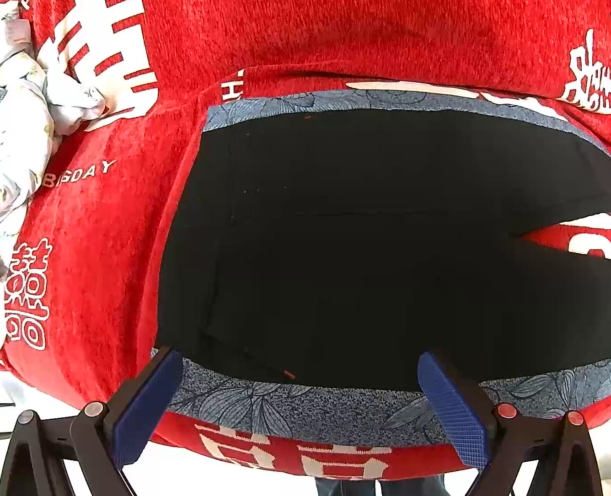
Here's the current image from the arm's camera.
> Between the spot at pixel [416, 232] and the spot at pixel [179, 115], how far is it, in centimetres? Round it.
36 centimetres.
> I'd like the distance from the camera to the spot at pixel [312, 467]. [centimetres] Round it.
20 centimetres.
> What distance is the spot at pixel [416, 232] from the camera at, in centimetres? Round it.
22 centimetres.
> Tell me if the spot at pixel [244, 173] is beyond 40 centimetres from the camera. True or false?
False.
